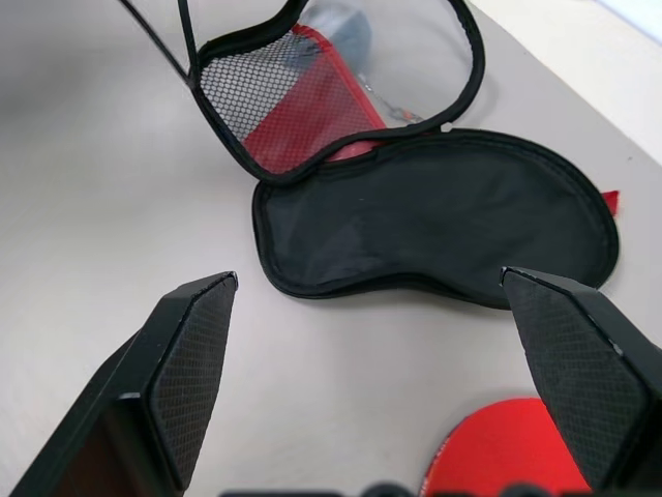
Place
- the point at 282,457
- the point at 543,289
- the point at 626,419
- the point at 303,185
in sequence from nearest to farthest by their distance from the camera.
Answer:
the point at 626,419
the point at 543,289
the point at 282,457
the point at 303,185

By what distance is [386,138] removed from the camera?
0.995 ft

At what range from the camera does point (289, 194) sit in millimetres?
280

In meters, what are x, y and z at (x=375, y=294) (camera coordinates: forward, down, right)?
(0.249, 0.028, 0.031)

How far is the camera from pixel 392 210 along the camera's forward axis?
0.279 metres

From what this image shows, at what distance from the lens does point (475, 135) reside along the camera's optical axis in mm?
320

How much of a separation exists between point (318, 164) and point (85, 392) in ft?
0.799

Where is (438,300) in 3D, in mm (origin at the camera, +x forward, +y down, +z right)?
(250, 32, 69)

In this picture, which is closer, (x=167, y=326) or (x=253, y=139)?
(x=167, y=326)

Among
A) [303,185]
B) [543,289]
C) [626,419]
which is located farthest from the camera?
[303,185]

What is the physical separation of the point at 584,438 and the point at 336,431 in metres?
0.148

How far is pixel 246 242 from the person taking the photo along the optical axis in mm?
261

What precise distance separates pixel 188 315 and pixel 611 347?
0.236ft

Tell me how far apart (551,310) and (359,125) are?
252 mm

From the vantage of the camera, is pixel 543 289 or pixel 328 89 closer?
pixel 543 289

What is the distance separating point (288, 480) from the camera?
18.7 centimetres

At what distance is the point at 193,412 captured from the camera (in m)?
0.074

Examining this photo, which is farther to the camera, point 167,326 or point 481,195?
point 481,195

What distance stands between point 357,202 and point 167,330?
0.723 feet

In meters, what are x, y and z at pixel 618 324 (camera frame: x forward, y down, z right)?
(0.070, 0.013, 0.050)

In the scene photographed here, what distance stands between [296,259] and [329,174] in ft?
0.234

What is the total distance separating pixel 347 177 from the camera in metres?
0.290

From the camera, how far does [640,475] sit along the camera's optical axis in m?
0.062
